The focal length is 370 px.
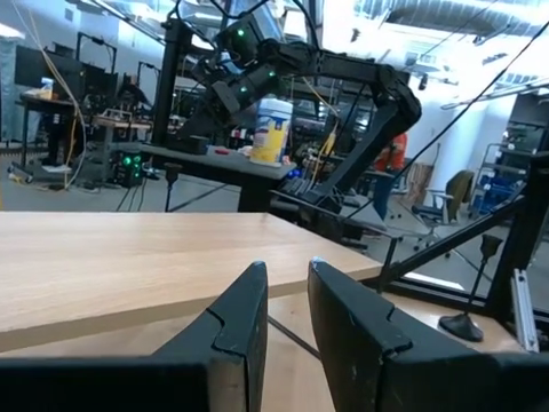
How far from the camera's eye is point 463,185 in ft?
13.636

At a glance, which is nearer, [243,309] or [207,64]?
[243,309]

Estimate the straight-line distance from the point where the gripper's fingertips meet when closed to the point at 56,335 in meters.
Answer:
0.143

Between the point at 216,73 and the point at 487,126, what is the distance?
14.517ft

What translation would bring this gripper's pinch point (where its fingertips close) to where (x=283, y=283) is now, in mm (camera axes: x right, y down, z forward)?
(4, 42, 188)

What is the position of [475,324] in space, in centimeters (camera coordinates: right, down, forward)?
(34.2, 20.3, 65.0)

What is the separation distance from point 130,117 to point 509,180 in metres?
4.192

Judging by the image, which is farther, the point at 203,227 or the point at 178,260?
the point at 203,227

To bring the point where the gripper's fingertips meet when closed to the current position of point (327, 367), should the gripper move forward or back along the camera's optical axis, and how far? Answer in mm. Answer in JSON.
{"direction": "back", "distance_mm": 19}

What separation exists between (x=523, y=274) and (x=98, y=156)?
12.754ft

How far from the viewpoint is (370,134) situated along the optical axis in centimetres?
76.2

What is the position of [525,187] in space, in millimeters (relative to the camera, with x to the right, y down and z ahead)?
(455, -34, 700)

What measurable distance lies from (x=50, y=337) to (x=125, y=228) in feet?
0.573

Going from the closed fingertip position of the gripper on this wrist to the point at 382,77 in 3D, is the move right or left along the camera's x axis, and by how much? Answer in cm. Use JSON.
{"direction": "right", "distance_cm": 20.0}

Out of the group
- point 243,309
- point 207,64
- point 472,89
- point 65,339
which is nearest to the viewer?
point 243,309

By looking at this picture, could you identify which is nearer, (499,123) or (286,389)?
(286,389)

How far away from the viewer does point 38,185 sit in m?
3.523

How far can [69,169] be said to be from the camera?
3.684m

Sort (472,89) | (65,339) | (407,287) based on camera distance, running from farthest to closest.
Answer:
(472,89)
(407,287)
(65,339)

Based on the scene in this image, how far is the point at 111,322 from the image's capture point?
201 mm

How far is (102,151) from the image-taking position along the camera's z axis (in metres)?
3.776

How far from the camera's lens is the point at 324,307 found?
3.49 inches

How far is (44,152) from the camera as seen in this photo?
3628 mm

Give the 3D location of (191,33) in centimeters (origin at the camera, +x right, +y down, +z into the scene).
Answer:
(-27.0, -55.8, 118.6)

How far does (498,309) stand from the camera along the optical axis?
73.5 cm

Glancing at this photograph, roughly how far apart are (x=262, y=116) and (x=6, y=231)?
1.011 meters

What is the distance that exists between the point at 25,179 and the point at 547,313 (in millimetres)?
4121
